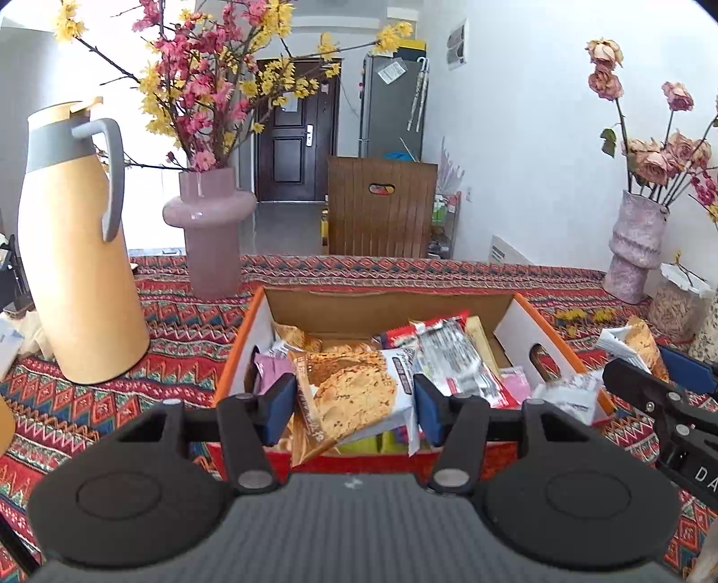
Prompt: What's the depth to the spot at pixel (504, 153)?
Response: 54.8 in

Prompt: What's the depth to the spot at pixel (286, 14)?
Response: 10.2 in

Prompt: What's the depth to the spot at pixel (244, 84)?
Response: 15.4 in

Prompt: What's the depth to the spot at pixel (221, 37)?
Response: 10.6 in

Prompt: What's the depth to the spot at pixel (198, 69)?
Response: 11.1 in

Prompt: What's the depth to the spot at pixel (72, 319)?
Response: 10.2 in

